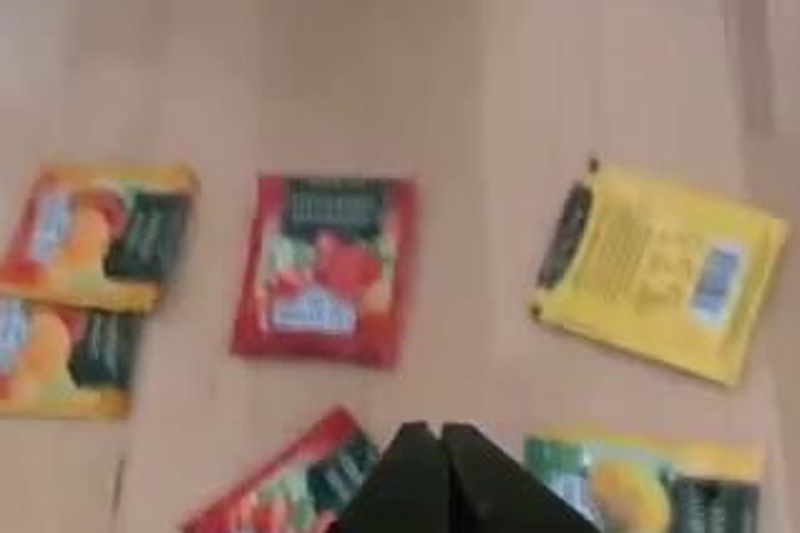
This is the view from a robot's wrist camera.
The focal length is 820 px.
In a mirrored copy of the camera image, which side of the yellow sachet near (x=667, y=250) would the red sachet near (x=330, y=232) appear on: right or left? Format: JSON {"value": "right"}
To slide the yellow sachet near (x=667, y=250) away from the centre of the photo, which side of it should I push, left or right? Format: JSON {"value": "left"}
